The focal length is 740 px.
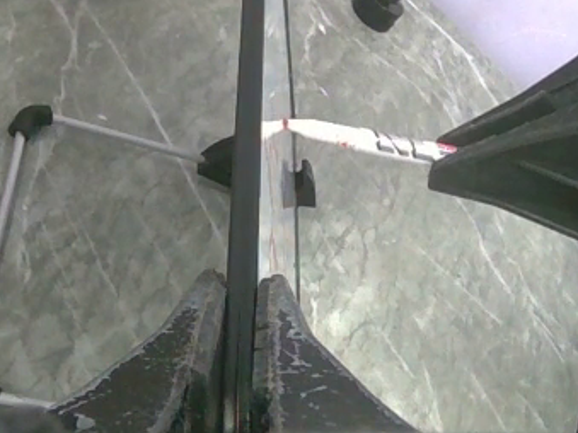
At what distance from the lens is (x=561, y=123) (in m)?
0.266

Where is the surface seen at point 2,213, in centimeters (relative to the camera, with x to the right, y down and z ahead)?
(-13.1, -0.1, 33.3)

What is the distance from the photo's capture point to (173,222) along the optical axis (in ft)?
1.276

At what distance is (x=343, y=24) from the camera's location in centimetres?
60.3

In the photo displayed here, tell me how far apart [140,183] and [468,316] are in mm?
235

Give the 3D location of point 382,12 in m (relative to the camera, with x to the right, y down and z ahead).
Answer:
(0.080, -0.174, 0.627)

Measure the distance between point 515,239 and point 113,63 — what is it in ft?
1.093

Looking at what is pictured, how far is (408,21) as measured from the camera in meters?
0.674

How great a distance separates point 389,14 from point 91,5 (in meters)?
0.281

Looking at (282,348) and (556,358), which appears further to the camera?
(556,358)

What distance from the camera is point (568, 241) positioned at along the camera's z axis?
62.3 cm

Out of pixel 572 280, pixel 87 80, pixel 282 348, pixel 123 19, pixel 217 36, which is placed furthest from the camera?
pixel 572 280

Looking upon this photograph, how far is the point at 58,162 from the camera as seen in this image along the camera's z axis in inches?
14.46

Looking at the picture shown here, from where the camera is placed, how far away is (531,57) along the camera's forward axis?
0.772 meters

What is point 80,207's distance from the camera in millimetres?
360

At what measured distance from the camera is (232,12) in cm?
52.2

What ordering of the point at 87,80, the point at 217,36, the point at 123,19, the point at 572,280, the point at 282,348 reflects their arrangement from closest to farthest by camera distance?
the point at 282,348
the point at 87,80
the point at 123,19
the point at 217,36
the point at 572,280

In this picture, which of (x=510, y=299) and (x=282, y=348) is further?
(x=510, y=299)

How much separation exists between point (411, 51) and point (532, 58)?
7.76 inches

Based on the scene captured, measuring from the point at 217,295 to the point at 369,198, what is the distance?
1.237ft

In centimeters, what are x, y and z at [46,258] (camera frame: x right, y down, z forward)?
(-11.1, 1.9, 33.4)

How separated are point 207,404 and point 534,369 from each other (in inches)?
17.76

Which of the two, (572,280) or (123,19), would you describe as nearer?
(123,19)
